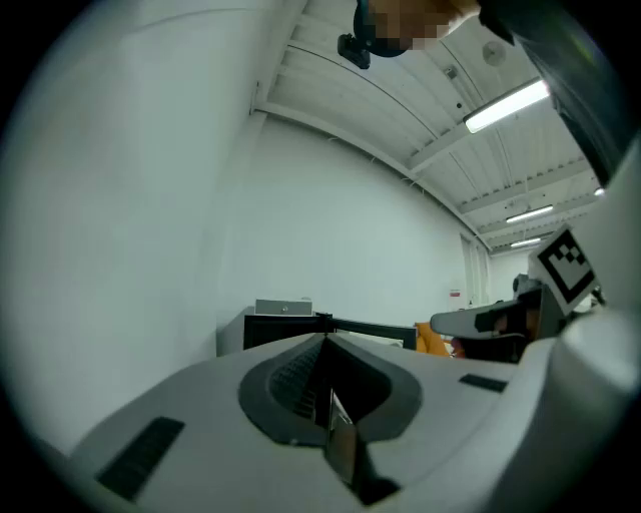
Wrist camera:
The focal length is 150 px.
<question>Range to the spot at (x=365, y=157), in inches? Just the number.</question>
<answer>54.3</answer>
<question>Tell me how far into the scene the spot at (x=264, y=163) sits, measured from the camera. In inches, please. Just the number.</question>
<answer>37.3</answer>
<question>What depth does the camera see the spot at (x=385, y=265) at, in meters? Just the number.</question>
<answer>1.291</answer>
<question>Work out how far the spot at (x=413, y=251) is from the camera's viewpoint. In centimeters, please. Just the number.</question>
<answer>148.1</answer>
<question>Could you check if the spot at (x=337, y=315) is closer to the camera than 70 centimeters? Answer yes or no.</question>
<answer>no</answer>
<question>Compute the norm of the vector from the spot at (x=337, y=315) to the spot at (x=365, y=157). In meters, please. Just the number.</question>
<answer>1.540</answer>
